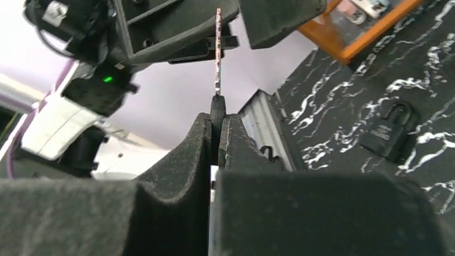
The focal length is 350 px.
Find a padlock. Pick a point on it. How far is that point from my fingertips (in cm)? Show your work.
Where the fingertips would meet: pixel (219, 121), depth ≈ 14.9 cm
Padlock: pixel (384, 138), depth ≈ 50.4 cm
Ahead = object depth - fingertip depth = 50.4 - 14.9 = 35.5 cm
Right of the fingertips ≈ 22.2 cm
Down from the fingertips ≈ 6.7 cm
Distance = √(ahead² + right² + down²) = √(35.5² + 22.2² + 6.7²) = 42.4 cm
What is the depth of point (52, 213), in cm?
3.1
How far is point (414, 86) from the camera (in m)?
0.514
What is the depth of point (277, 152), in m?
0.703
